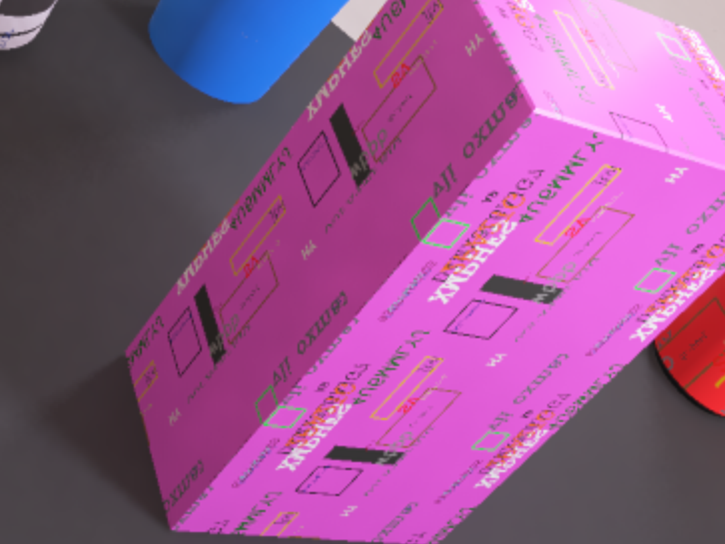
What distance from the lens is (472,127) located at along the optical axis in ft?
1.05

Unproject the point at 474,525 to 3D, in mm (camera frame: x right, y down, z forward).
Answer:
(36, 82, 471)

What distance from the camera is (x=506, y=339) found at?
1.224ft

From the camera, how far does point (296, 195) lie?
1.222 ft

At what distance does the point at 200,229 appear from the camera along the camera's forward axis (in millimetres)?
493

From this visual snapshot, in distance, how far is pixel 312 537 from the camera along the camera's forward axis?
42.4 cm

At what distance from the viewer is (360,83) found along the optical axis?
0.36 m

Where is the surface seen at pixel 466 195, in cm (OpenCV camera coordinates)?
(2.3, -1.7, 32.2)

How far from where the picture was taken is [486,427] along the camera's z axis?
15.95 inches

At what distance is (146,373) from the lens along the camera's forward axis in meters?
0.42

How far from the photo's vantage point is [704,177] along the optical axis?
344 mm

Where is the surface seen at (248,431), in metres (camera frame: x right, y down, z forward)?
(-0.029, 0.041, 0.373)
